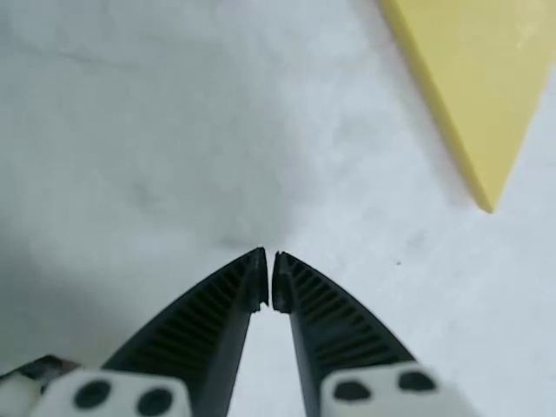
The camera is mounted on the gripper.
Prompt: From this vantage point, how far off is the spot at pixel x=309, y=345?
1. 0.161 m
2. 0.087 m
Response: 2.

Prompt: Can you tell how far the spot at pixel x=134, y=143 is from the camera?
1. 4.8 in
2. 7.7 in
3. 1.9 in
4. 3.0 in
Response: 1.

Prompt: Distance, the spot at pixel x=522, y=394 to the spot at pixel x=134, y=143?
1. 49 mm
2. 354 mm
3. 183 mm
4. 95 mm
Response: 3.

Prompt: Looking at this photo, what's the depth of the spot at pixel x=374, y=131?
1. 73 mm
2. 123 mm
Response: 2.

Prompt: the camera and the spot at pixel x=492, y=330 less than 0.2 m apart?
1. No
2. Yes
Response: 2.

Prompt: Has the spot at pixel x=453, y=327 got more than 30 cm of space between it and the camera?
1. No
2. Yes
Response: 1.

